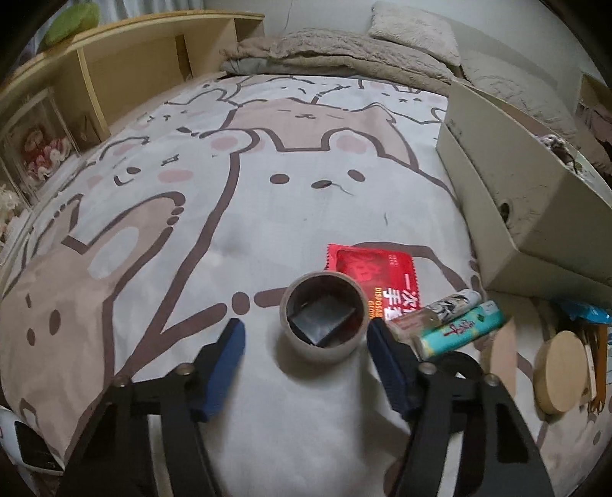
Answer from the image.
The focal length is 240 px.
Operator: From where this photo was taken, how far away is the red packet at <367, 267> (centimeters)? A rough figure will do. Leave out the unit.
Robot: 15
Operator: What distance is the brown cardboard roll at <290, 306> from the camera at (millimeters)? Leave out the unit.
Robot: 115
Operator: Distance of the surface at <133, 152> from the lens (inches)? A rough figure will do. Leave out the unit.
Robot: 11
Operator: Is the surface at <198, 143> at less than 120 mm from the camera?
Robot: no
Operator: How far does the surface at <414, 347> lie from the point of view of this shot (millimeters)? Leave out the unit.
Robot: 124
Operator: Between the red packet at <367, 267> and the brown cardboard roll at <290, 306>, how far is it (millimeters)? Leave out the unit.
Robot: 66
